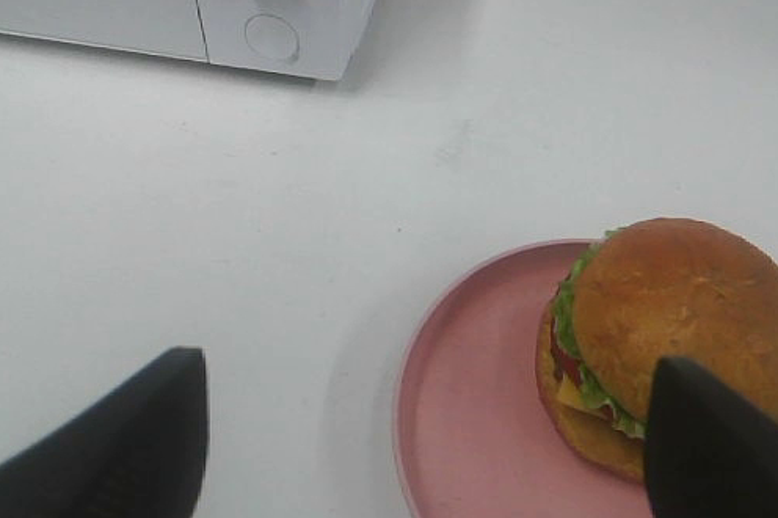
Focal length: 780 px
how much distance between gripper fingers and the pink round plate at column 476, row 438
about 25.6 centimeters

